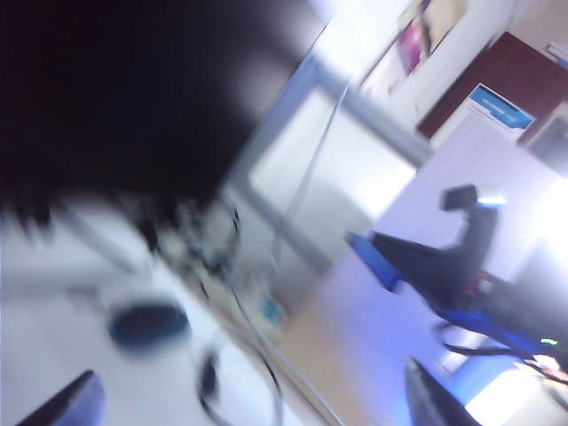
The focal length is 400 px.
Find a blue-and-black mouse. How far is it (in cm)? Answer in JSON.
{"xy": [148, 325], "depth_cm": 43.8}
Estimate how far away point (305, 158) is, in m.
0.813
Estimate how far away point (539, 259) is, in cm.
38.0
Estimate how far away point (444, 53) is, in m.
1.510
